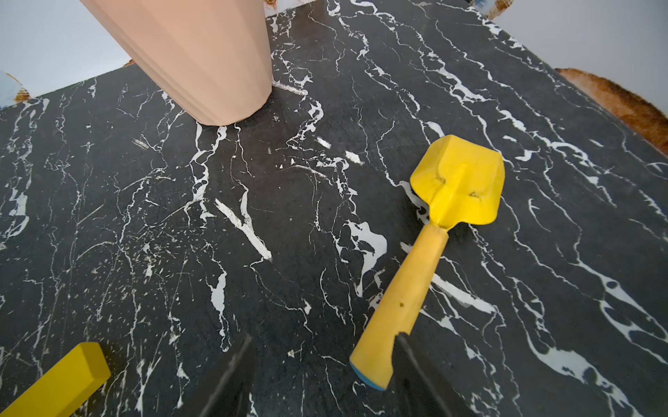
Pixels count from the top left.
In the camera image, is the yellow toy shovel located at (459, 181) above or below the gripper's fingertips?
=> above
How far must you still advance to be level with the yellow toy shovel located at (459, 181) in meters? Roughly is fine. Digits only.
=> 0.10
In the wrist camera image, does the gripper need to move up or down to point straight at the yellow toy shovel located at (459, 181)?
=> up
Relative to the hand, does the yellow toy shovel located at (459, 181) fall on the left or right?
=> right
